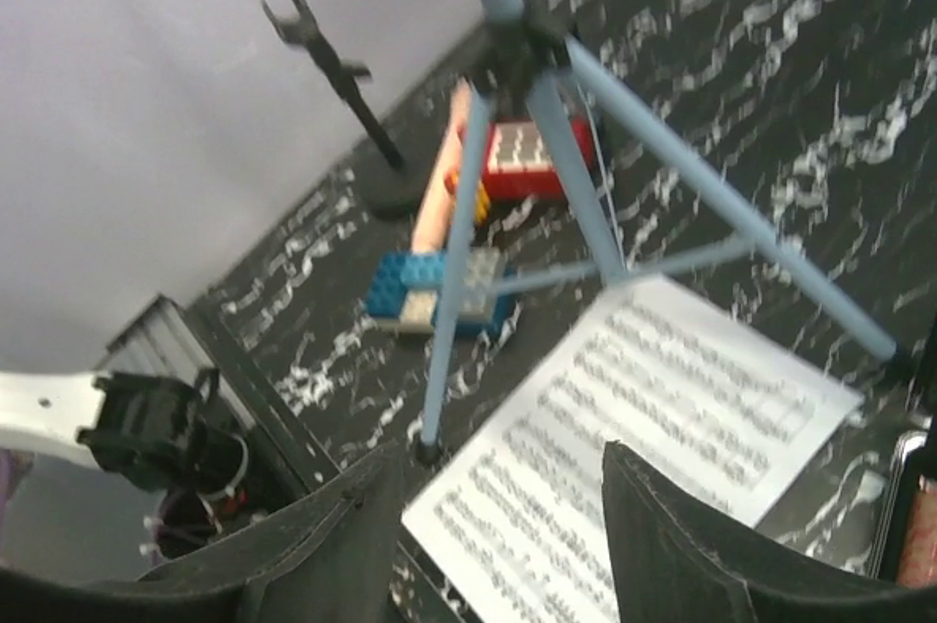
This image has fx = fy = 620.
Q1. Would the centre of the photo get closer to the page if the page were nudged slightly leftward?
A1. yes

Q2. If someone looks at a mirrored copy of this photo, which side, right or left, should they search for the page?
A2. left

